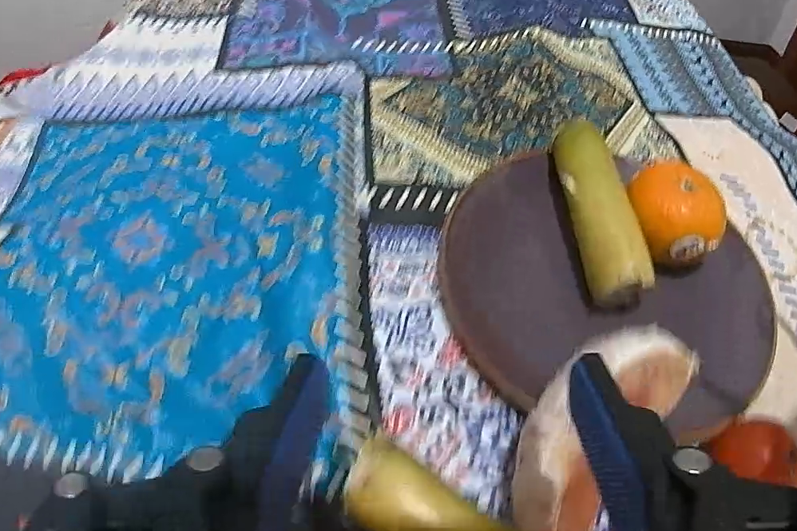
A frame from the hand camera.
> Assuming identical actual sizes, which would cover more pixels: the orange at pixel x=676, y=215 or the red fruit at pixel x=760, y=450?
the red fruit
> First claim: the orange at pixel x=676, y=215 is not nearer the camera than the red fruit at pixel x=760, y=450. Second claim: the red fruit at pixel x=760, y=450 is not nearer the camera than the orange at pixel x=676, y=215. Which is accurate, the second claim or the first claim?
the first claim
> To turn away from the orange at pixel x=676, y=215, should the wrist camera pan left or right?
left
